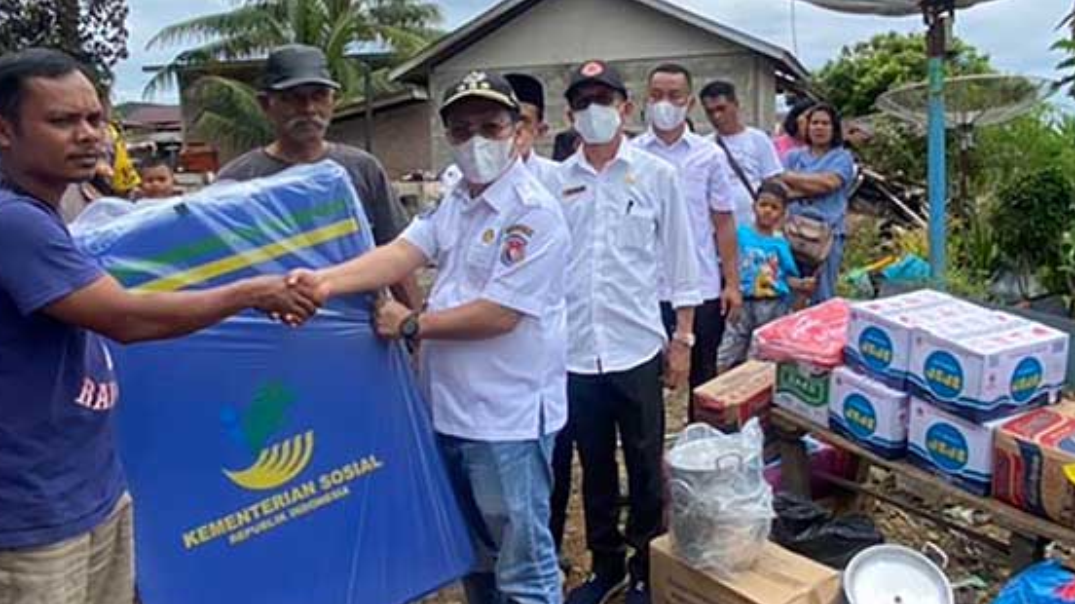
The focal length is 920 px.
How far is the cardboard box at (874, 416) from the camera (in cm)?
335.4
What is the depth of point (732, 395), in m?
3.725
